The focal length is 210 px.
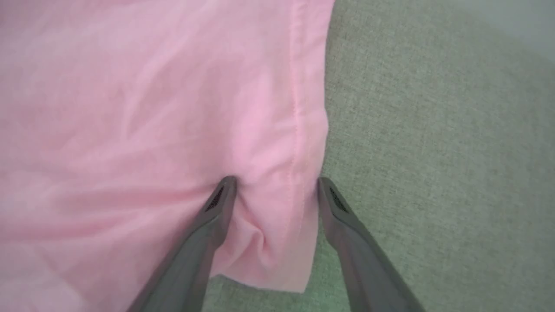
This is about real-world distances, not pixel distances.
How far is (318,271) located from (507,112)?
0.575 ft

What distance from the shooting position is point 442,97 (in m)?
0.13

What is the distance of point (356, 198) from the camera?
10.8 centimetres

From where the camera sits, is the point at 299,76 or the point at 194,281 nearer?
the point at 194,281

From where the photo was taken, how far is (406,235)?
111 mm

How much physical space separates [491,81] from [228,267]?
21.0 centimetres

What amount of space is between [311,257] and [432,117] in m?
0.11

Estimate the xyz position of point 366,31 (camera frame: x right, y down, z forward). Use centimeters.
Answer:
(5.4, -7.4, 12.6)

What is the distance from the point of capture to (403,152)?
0.12 m

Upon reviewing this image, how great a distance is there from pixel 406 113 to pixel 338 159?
0.05m

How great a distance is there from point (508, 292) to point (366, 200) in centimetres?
12.2

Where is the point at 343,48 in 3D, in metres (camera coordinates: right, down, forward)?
(0.038, -0.060, 0.120)

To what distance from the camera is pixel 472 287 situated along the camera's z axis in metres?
0.12

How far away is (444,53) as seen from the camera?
0.14m

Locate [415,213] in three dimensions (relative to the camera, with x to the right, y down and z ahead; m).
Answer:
(0.076, 0.032, 0.114)

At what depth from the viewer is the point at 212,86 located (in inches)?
4.04

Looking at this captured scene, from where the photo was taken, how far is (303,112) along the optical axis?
0.10 m

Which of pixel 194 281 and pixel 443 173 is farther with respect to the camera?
pixel 443 173

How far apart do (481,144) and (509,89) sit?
6.2cm

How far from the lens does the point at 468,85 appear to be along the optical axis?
0.454ft

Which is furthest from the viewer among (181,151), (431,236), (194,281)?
(431,236)

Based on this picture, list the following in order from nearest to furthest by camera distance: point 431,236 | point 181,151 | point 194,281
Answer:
1. point 194,281
2. point 181,151
3. point 431,236

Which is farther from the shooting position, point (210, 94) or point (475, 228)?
point (475, 228)
